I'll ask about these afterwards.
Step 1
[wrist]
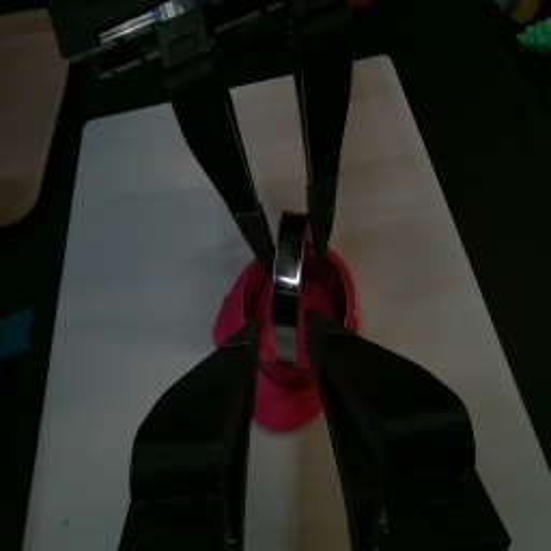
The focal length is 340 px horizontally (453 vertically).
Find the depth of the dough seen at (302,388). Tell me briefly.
Maybe 18.0 centimetres.
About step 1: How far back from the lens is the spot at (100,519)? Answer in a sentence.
It's roughly 17.4 centimetres from the lens.
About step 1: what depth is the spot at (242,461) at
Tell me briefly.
About 10.8 centimetres from the camera.
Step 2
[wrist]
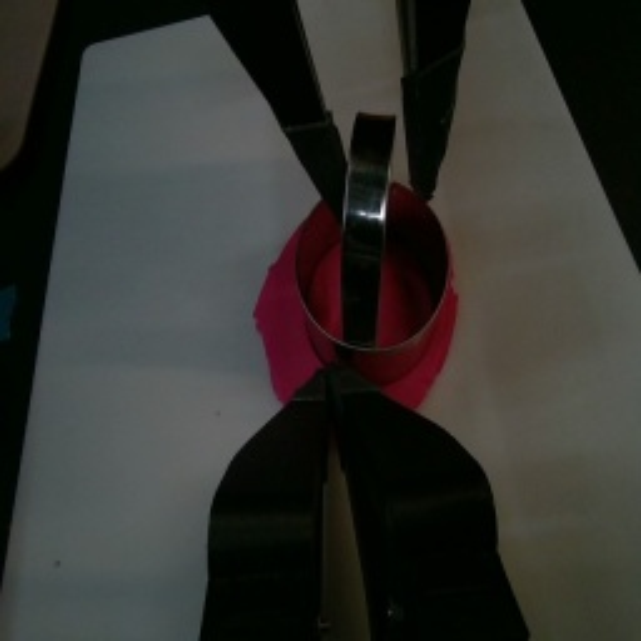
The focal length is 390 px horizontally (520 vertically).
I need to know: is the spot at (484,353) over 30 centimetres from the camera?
no
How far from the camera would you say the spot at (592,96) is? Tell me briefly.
Somewhere near 19.7 centimetres.
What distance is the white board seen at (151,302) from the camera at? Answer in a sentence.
It's roughly 18.5 centimetres from the lens.
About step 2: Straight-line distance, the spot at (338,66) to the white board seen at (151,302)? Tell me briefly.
Close to 14.0 centimetres.
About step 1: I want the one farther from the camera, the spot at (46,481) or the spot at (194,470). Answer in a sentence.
The spot at (46,481) sits farther back.
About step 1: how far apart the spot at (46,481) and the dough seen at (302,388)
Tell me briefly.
About 14.6 centimetres apart.
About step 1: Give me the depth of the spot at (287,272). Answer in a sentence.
It's roughly 14.5 centimetres from the lens.
